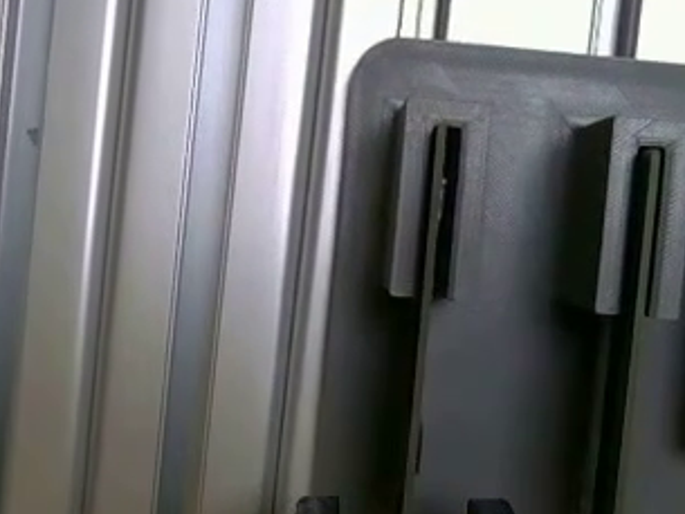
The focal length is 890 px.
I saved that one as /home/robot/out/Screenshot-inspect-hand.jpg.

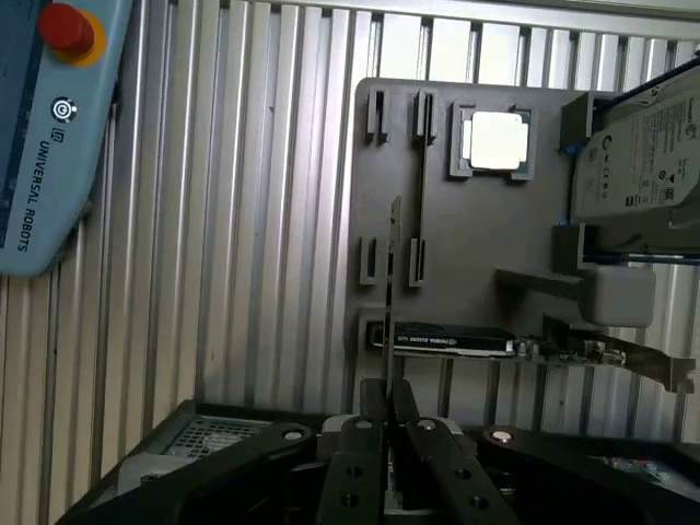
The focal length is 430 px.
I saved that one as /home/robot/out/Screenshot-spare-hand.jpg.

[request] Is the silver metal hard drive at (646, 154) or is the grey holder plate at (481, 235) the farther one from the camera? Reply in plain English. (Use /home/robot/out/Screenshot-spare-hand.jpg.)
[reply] Comparing the silver metal hard drive at (646, 154) with the grey holder plate at (481, 235), the object at greater depth is the grey holder plate.
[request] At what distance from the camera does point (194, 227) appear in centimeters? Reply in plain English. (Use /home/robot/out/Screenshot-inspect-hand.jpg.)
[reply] Point (194, 227) lies at roughly 18.4 cm from the camera.
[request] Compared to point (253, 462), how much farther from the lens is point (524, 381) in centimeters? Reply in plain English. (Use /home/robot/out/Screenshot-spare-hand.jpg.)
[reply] Point (524, 381) sits deeper in the scene than point (253, 462), by 26.4 cm.
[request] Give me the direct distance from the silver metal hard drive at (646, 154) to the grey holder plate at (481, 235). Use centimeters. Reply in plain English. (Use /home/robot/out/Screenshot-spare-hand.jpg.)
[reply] The straight-line distance between the silver metal hard drive at (646, 154) and the grey holder plate at (481, 235) is 11.9 cm.
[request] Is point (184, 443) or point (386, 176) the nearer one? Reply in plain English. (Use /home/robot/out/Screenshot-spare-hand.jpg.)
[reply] Between point (184, 443) and point (386, 176), the one more in the foreground is point (184, 443).
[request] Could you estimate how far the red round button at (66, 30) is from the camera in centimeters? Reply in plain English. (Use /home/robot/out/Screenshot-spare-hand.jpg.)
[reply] The z-distance from the camera to the red round button at (66, 30) is 27.0 cm.
